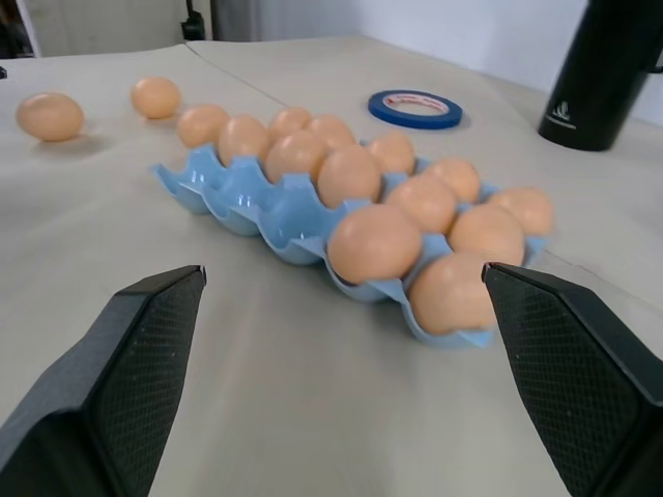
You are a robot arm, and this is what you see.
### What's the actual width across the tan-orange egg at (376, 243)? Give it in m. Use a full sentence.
To grasp the tan-orange egg at (376, 243), the gripper must open about 0.048 m.

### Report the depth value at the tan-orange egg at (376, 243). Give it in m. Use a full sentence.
From the look of it, the tan-orange egg at (376, 243) is 0.196 m from the camera.

